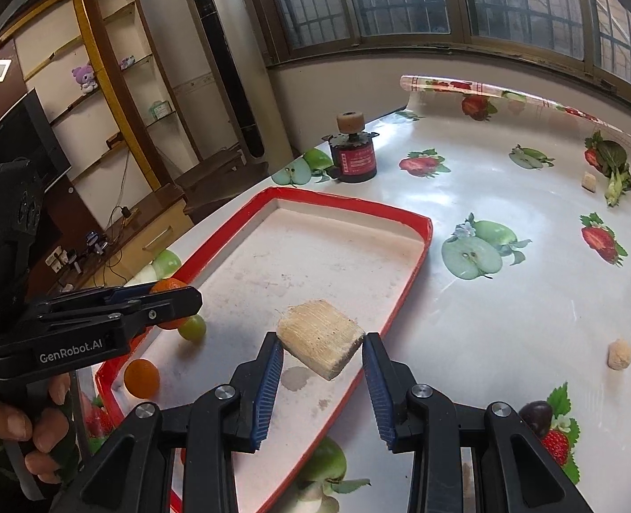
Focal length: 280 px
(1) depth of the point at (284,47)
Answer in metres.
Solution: About 1.584 m.
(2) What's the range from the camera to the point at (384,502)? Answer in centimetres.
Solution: About 10.9 cm.
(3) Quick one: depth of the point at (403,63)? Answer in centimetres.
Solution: About 108.9 cm.
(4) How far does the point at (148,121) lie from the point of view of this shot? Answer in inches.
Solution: About 58.9 in.
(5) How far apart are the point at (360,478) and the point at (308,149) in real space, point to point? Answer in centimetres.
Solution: About 221.3 cm.
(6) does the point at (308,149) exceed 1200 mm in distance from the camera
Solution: Yes.
